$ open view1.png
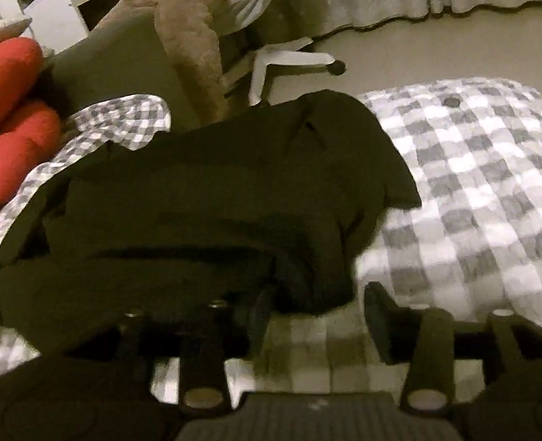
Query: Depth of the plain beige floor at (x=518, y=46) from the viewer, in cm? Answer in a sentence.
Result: From the lens, the plain beige floor at (x=518, y=46) is about 102.8 cm away.
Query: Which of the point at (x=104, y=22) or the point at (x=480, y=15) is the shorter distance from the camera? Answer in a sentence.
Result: Comparing the point at (x=104, y=22) and the point at (x=480, y=15), the smaller distance from the camera belongs to the point at (x=104, y=22).
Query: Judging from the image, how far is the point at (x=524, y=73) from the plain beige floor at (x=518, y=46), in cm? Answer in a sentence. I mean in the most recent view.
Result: The plain beige floor at (x=518, y=46) lies at a distance from the point at (x=524, y=73) of about 21.5 cm.
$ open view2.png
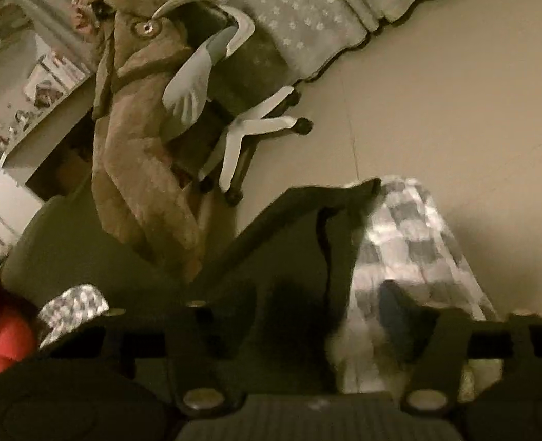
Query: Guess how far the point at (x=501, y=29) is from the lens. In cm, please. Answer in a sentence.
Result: From the look of it, the point at (x=501, y=29) is 84.5 cm from the camera.
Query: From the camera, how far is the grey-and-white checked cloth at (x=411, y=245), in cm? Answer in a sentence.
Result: The grey-and-white checked cloth at (x=411, y=245) is at a depth of 17.8 cm.
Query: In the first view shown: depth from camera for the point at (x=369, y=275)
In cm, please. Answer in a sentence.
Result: The distance between the lens and the point at (x=369, y=275) is 17.4 cm.
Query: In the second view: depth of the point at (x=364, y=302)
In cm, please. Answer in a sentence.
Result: From where the picture was taken, the point at (x=364, y=302) is about 14.2 cm away.
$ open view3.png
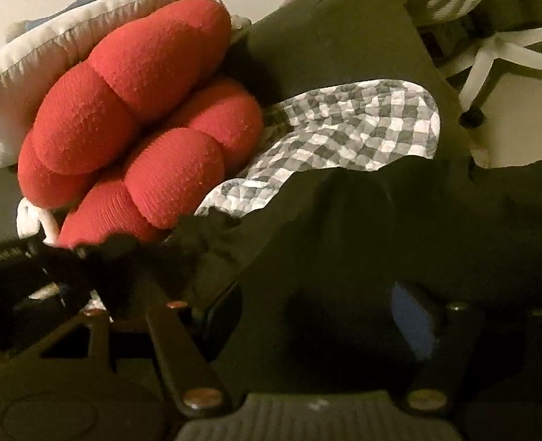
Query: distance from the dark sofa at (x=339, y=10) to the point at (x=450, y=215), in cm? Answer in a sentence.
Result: The vector from the dark sofa at (x=339, y=10) to the point at (x=450, y=215) has a length of 31.0 cm.
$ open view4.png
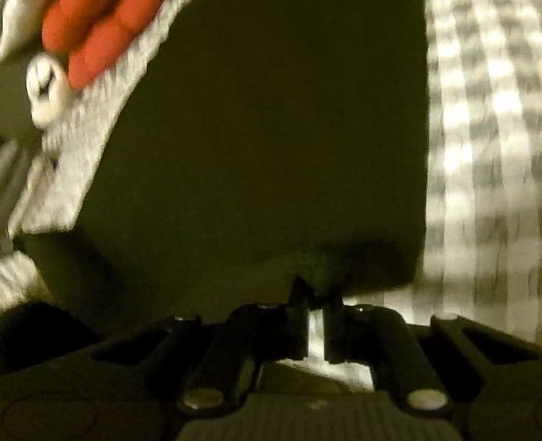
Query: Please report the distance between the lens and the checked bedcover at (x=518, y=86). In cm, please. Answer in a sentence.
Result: The checked bedcover at (x=518, y=86) lies at roughly 17.9 cm from the camera.
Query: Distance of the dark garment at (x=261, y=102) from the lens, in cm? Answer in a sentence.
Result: The picture puts the dark garment at (x=261, y=102) at a depth of 31.1 cm.
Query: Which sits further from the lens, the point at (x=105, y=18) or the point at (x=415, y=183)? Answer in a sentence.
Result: Between the point at (x=415, y=183) and the point at (x=105, y=18), the more distant from the lens is the point at (x=105, y=18).
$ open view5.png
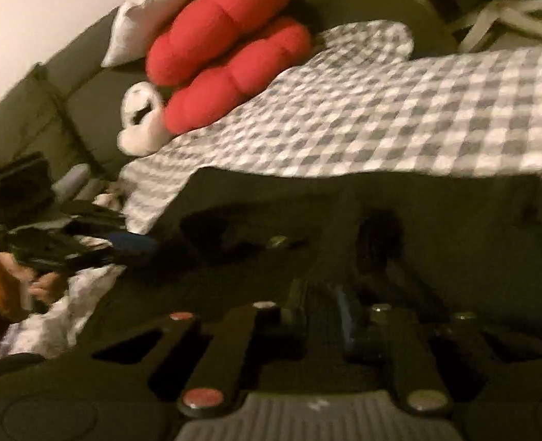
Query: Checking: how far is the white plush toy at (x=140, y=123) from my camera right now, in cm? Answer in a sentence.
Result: The camera is separated from the white plush toy at (x=140, y=123) by 81.8 cm.
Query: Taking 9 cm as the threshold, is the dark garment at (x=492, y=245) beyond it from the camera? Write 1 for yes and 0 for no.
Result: 1
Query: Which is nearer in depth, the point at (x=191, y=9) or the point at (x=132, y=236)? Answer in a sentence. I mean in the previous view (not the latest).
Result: For the point at (x=191, y=9) versus the point at (x=132, y=236), closer to the camera is the point at (x=132, y=236).
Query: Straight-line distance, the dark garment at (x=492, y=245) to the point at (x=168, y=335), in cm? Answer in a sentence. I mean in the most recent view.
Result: The distance separating the dark garment at (x=492, y=245) and the point at (x=168, y=335) is roughly 13.6 cm.
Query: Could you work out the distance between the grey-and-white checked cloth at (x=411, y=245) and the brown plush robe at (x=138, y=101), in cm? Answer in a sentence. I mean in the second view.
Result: A string stretched from the grey-and-white checked cloth at (x=411, y=245) to the brown plush robe at (x=138, y=101) would measure 98.0 cm.
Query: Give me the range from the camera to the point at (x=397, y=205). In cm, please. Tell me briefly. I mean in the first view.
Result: The depth of the point at (x=397, y=205) is 19.5 cm.
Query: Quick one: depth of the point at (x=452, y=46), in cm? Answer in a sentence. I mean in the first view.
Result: From where the picture was taken, the point at (x=452, y=46) is about 116.7 cm away.
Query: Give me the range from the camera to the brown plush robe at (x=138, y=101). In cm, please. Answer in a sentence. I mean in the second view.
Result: Relative to the camera, the brown plush robe at (x=138, y=101) sits at a depth of 98.5 cm.
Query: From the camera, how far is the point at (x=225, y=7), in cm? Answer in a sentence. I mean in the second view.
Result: The z-distance from the camera to the point at (x=225, y=7) is 117.6 cm.
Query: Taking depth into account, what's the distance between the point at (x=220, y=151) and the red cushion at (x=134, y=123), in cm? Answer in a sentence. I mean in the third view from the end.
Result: The Euclidean distance from the point at (x=220, y=151) to the red cushion at (x=134, y=123) measures 10.0 cm.
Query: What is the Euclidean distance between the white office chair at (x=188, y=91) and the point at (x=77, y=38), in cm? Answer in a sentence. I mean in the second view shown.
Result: As the crow flies, the white office chair at (x=188, y=91) to the point at (x=77, y=38) is 98.2 cm.
